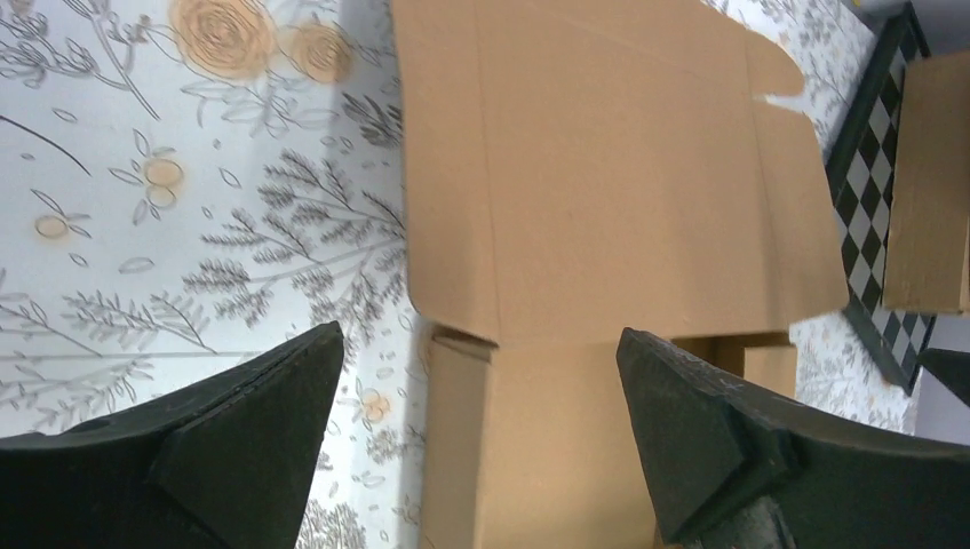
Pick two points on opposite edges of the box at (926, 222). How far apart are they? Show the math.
Actual size ≈ 25.5 cm
Edge pixels: (926, 60), (926, 311)
Size in the image = 311 − 60 = 251 px
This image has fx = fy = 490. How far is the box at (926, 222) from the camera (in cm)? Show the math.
Depth = focal length × actual size / size in the image = 490 × 25.5 / 251 = 49.8 cm
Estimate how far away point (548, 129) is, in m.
0.255
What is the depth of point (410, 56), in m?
0.197
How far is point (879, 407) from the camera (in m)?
0.588
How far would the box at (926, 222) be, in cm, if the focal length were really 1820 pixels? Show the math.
Depth = focal length × actual size / size in the image = 1820 × 25.5 / 251 = 184.9 cm
